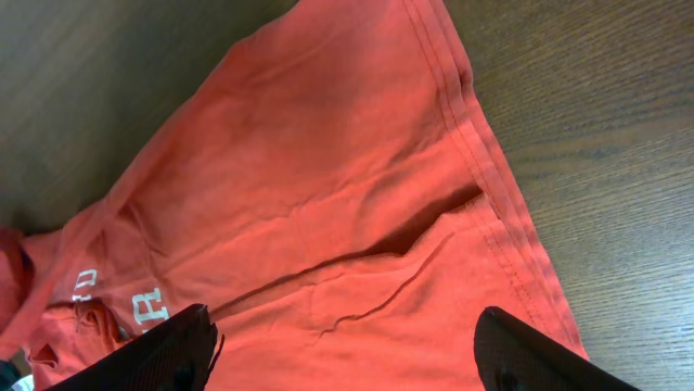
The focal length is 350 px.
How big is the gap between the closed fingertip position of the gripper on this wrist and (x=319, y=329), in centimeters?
21.1

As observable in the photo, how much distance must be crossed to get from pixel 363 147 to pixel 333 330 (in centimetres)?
14.9

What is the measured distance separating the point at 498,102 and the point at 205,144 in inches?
9.46

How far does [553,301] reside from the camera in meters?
0.22

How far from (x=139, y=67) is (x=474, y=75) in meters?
0.30

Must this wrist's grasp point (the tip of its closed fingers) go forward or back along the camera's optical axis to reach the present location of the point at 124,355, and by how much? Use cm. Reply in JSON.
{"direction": "back", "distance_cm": 3.1}

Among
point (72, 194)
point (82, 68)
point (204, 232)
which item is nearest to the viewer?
point (204, 232)

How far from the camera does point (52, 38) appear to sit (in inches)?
15.02

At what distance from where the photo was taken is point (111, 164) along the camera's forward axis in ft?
1.22

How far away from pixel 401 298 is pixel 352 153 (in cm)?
11.2

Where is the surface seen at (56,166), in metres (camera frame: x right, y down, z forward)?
(-0.339, -0.033, 0.411)

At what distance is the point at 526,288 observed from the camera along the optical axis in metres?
0.22

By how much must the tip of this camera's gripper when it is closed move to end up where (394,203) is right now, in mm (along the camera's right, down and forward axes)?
(36, -28, 157)

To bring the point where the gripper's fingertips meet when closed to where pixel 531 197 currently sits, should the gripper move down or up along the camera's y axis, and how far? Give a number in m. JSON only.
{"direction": "up", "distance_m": 0.033}

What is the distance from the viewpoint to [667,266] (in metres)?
0.19

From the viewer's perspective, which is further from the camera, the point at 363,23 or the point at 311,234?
the point at 311,234

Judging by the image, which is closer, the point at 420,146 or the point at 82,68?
the point at 420,146

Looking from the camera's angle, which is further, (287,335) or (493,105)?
(287,335)

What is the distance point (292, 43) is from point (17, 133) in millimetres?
406

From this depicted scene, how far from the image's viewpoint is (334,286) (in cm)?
27.9

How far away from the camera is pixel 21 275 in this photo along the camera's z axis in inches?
17.37

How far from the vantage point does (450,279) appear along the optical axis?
0.794ft

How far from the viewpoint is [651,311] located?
0.20 m

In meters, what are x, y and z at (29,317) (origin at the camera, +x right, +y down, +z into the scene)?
(-0.397, 0.156, 0.440)

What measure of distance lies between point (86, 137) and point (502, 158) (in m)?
0.42

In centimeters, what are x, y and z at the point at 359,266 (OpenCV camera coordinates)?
(1.2, 5.5, 26.7)

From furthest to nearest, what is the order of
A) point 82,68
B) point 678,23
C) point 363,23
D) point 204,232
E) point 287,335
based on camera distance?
point 82,68 > point 204,232 > point 287,335 > point 363,23 > point 678,23
